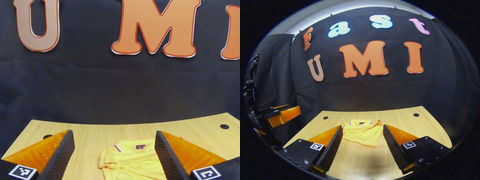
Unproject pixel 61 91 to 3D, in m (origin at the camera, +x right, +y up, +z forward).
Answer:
(-0.266, -0.015, 0.690)

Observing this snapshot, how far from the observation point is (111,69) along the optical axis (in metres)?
0.646

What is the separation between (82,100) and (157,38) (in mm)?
445

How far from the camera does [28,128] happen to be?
652 millimetres

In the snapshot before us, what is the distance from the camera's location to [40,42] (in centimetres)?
59.2

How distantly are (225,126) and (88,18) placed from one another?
89.6 centimetres

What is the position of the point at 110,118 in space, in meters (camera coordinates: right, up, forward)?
(-0.046, -0.157, 0.750)

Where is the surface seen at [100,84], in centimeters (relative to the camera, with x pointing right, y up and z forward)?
(-8.3, 2.4, 67.6)

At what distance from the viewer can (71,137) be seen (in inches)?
5.83

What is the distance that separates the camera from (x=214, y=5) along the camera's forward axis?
544mm

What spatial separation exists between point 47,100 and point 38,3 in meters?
0.512

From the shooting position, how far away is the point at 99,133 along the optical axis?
69.3 cm

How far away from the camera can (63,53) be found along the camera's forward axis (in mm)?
611

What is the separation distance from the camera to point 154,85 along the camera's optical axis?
68.0 centimetres

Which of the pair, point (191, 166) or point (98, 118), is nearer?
point (191, 166)

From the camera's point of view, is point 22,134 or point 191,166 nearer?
point 191,166

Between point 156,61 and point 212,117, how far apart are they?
54.4 cm

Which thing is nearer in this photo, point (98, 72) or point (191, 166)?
point (191, 166)

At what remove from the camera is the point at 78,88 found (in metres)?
0.683

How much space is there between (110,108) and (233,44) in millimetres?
723

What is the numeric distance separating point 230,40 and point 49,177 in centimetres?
87.8
